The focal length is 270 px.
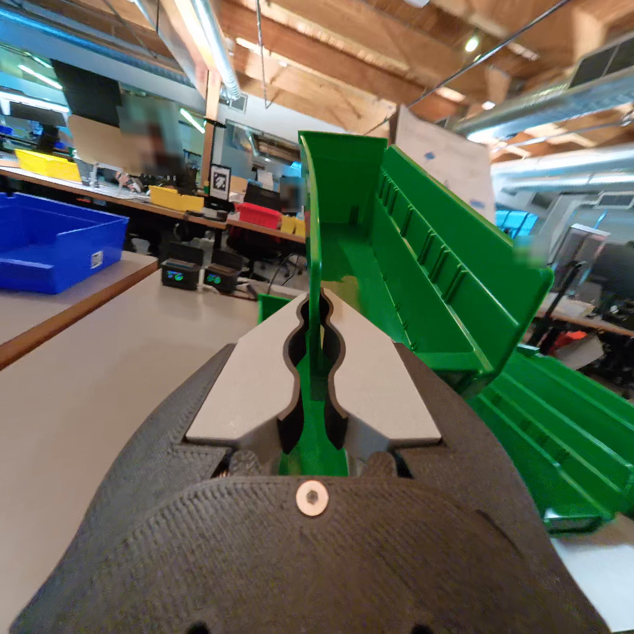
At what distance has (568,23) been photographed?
2707mm

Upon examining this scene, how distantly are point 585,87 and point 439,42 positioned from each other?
2173 millimetres

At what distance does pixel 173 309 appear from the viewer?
1.685 feet

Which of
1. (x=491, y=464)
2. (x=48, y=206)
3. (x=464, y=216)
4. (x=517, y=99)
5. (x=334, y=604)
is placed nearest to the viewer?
(x=334, y=604)

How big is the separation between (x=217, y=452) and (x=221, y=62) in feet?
19.360

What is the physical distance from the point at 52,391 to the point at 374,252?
0.378 meters

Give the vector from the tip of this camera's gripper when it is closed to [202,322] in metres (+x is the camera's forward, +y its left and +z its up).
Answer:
(0.344, 0.213, -0.025)

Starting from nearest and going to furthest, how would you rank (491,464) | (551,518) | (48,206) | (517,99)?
1. (491,464)
2. (551,518)
3. (48,206)
4. (517,99)

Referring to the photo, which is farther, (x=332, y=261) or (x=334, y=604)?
(x=332, y=261)

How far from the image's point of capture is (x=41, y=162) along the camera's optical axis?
60.83 inches

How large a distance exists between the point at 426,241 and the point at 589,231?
1647 mm

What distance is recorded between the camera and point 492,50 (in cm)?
269.3

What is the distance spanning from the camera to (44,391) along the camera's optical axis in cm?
27.8

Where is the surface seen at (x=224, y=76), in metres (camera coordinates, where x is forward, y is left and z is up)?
(4.648, 1.618, 4.203)

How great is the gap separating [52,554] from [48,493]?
0.047m

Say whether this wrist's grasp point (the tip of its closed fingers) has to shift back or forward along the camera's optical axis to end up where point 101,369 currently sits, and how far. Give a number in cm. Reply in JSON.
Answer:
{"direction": "forward", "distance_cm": 17.4}

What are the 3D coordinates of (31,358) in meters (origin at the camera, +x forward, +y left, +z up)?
(0.313, 0.336, -0.048)

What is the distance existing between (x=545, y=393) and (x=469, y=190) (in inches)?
19.06

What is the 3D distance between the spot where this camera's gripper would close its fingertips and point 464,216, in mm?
112

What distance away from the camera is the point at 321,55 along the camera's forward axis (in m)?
4.432

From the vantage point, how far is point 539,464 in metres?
0.242

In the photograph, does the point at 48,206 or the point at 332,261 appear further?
the point at 48,206

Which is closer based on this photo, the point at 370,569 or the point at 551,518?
the point at 370,569

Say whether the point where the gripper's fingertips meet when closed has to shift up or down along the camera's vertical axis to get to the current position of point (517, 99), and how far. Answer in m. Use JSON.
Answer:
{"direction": "up", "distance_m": 2.622}

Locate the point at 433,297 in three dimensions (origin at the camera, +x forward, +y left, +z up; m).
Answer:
(0.194, -0.085, 0.014)

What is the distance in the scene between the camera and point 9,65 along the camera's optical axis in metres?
4.687

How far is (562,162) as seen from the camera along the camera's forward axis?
489.8 cm
